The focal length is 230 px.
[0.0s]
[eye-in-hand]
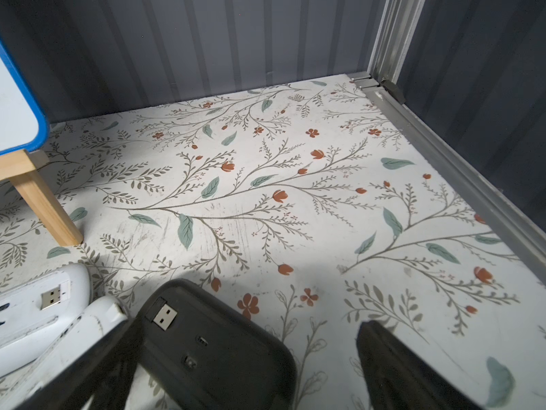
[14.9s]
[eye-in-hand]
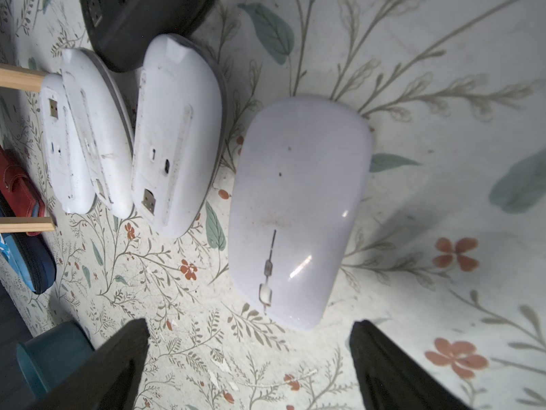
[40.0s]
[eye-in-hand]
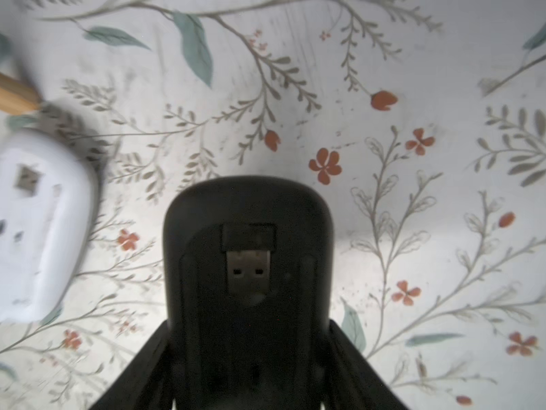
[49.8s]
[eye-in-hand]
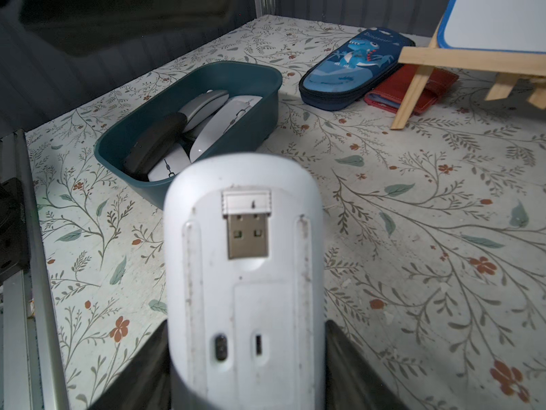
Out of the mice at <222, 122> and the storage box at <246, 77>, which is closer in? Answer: The mice.
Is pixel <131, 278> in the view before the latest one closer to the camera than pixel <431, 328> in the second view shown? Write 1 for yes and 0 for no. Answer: 0
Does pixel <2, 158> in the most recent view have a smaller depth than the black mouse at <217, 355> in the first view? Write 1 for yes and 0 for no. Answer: 0
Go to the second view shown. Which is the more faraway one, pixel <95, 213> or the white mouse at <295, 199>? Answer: Pixel <95, 213>.
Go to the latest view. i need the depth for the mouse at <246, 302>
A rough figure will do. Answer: About 6 cm.
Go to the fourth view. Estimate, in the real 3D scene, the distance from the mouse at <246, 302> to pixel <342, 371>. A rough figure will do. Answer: About 4 cm.
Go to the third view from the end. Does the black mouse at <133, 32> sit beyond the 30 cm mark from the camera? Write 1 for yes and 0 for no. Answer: 0
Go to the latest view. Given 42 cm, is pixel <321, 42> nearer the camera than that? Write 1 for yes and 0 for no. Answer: 0
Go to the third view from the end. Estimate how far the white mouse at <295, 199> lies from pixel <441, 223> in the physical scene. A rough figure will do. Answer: About 6 cm.
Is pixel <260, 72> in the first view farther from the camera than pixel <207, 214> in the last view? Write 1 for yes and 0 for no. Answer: 1
